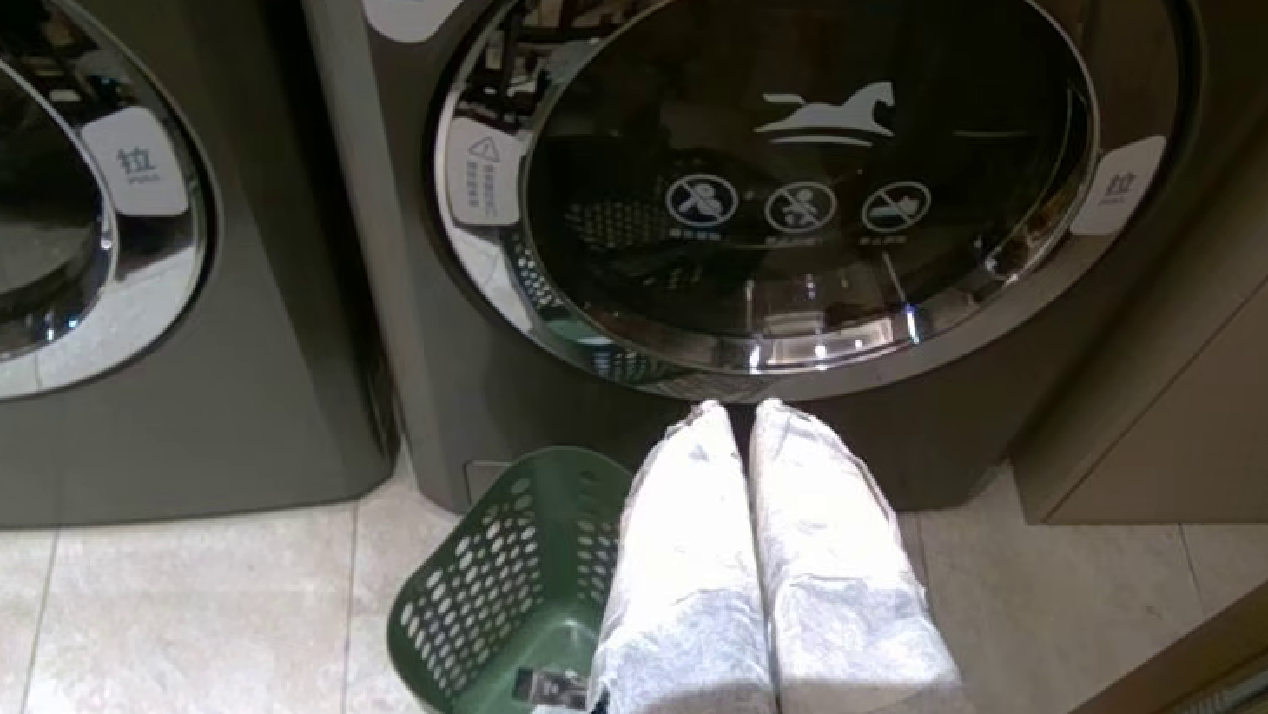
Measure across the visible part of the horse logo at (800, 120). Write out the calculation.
Physical span ≈ 8.2 cm
Opposite edges: (757, 125), (876, 112)
Span in pixels = sqrt((876 - 757)^2 + (125 - 112)^2) = 120 px
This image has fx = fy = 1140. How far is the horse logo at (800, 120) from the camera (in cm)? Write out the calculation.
Depth = focal length * physical span / span in pixels = 1140 * 8.2 / 120 = 77.9 cm
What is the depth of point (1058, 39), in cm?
72.4
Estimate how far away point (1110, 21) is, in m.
0.708
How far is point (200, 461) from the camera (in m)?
1.166
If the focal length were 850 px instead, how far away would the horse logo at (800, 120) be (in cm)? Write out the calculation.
Depth = focal length * physical span / span in pixels = 850 * 8.2 / 120 = 58.1 cm
